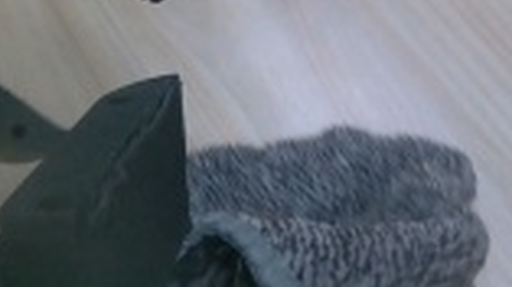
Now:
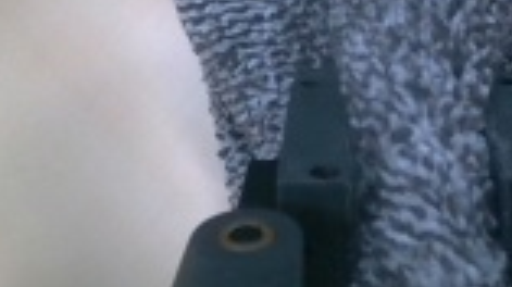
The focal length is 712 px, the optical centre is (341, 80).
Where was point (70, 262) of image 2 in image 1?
out of view
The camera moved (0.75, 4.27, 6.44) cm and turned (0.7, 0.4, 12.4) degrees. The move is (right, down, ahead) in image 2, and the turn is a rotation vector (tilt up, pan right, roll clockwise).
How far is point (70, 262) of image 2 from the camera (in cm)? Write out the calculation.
Same point in image 1: out of view, so can't triangulate
Depth by eye ≈ 14.3 cm
